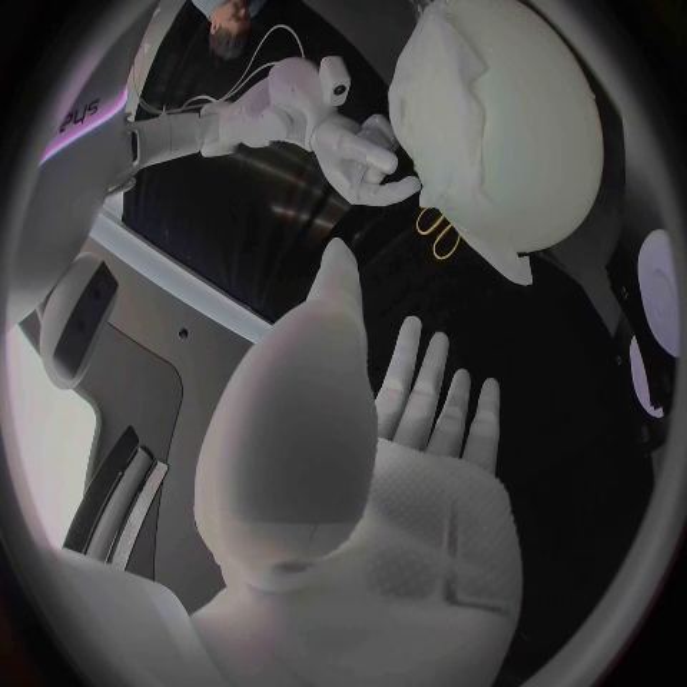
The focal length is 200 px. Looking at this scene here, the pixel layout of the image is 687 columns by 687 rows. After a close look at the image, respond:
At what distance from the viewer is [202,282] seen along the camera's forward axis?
4.391 feet

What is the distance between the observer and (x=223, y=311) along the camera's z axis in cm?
146.4

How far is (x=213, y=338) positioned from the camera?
4.383ft

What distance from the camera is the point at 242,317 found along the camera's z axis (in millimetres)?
1592

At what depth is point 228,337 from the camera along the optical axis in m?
1.445

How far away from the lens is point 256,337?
164.0 centimetres
